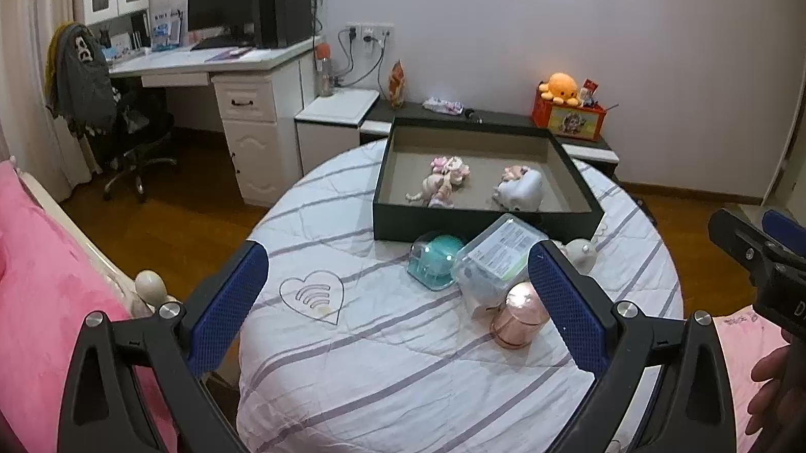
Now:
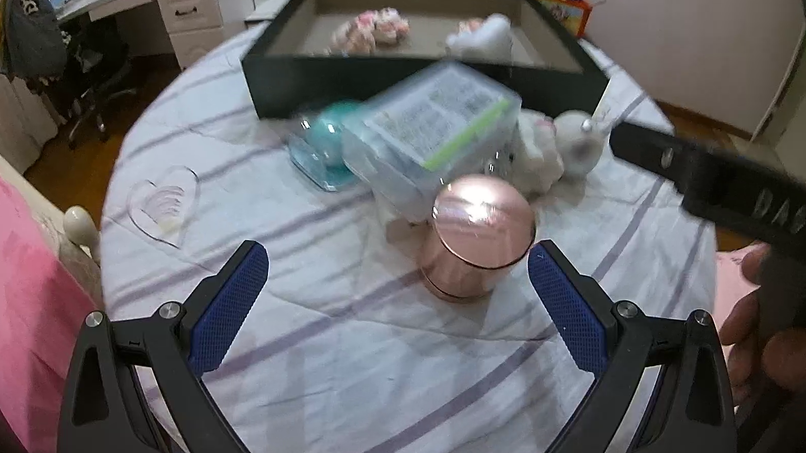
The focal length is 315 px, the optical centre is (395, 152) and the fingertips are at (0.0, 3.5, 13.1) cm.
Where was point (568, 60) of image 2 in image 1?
[581, 200]
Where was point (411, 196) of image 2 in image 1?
[491, 294]
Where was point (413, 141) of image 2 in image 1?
[494, 266]
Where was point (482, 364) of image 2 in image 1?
[527, 379]
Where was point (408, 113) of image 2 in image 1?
[490, 250]
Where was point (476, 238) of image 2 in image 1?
[527, 310]
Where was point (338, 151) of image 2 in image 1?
[444, 269]
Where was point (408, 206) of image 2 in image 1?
[489, 299]
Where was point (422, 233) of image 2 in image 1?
[493, 313]
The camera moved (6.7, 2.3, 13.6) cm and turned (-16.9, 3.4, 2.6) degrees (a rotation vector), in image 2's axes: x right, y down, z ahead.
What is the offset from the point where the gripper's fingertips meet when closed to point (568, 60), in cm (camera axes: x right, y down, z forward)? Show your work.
Match in image 1: (581, 200)
Lens distortion: too large to triangulate
Estimated depth ~ 25.9 cm
Right of the camera ~ 16.5 cm
Down from the camera ~ -8.8 cm
From the fingertips = (right, down, depth) - fingertips = (16.5, -8.8, 25.9) - (0.0, 3.5, 13.1) = (16.5, -12.3, 12.8) cm
If I closed now, would that point be between the fingertips? no
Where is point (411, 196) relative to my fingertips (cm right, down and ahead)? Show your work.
Match in image 1: (491, 294)
Lens distortion: too large to triangulate
Estimated depth ~ 13.6 cm
Right of the camera = (x - centre x) * depth / focal length = (411 - 395) * 13.6 / 315 = 0.7 cm
Down from the camera = (y - centre y) * depth / focal length = (196 - 152) * 13.6 / 315 = 1.9 cm
From the fingertips = (right, down, depth) - fingertips = (0.7, 1.9, 13.6) - (0.0, 3.5, 13.1) = (0.7, -1.6, 0.5) cm
If I closed now, would that point be between the fingertips? maybe
